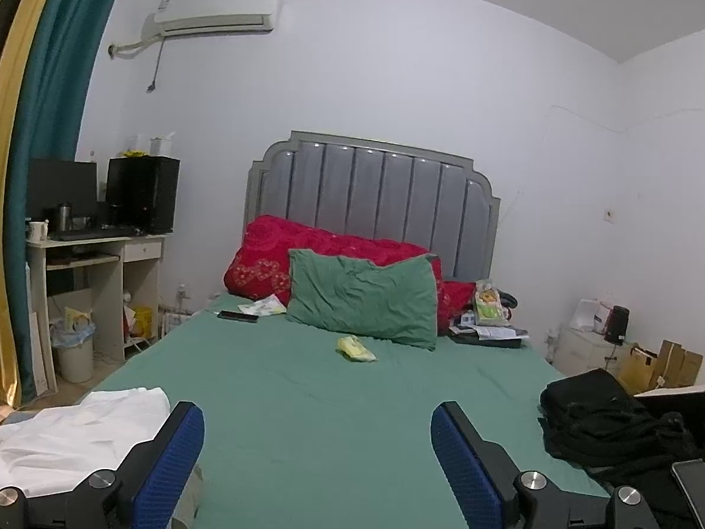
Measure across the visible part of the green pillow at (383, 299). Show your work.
True span ≈ 58.7 cm
Edge pixels: (291, 295), (436, 302)
Span in pixels = √((436 - 291)² + (302 - 295)²) = 145 px
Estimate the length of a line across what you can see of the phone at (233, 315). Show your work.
True span ≈ 16.4 cm
Edge pixels: (218, 313), (258, 319)
Span in pixels = √((258 - 218)² + (319 - 313)²) = 40 px
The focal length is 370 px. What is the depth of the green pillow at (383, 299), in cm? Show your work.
Distance from the camera = focal length × true span / span in pixels = 370 × 58.7 / 145 = 149.8 cm
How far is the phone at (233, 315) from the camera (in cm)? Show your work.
Distance from the camera = focal length × true span / span in pixels = 370 × 16.4 / 40 = 151.7 cm
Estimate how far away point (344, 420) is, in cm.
78.2
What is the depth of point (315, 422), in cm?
76.2
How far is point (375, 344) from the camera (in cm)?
129.8
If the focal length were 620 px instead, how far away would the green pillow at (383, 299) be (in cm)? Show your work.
Distance from the camera = focal length × true span / span in pixels = 620 × 58.7 / 145 = 251.0 cm
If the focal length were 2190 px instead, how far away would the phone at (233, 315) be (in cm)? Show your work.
Distance from the camera = focal length × true span / span in pixels = 2190 × 16.4 / 40 = 897.9 cm
